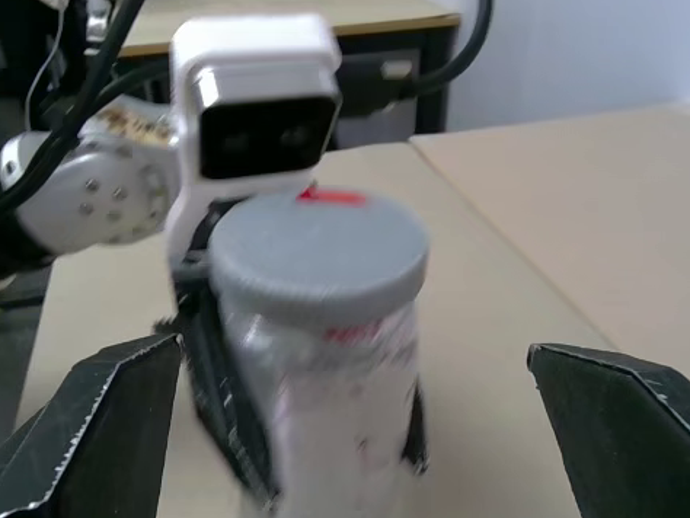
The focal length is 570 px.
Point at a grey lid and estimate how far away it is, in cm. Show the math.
Pixel: (304, 264)
Edges: (210, 258), (425, 262)
Span in pixels = √((425 − 210)² + (262 − 258)²) = 215 px
Real span ≈ 4.8 cm
Distance = focal length × real span / span in pixels = 570 × 4.8 / 215 = 12.7 cm
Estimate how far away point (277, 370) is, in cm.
12.3
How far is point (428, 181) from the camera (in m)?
0.617
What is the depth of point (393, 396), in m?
0.137
